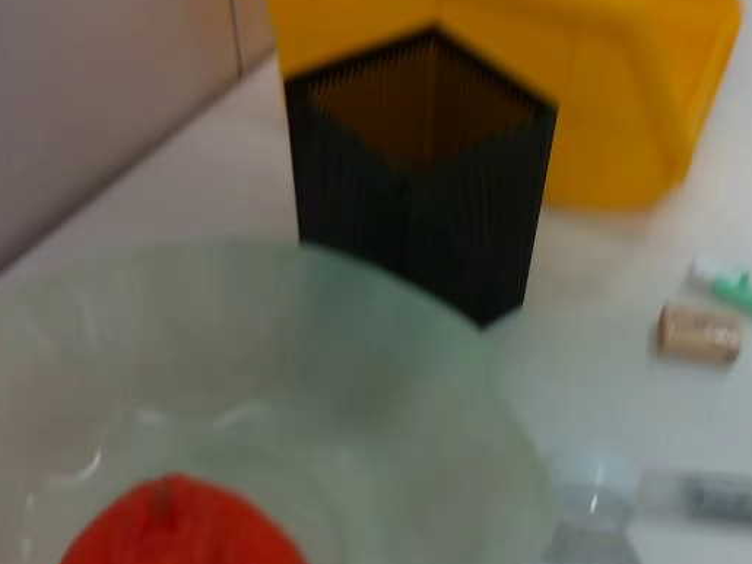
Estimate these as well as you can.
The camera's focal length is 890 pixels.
Please work out how wide the pen holder is. Use m.
0.106 meters.
What's the depth to the pen holder, in m?
0.290 meters.
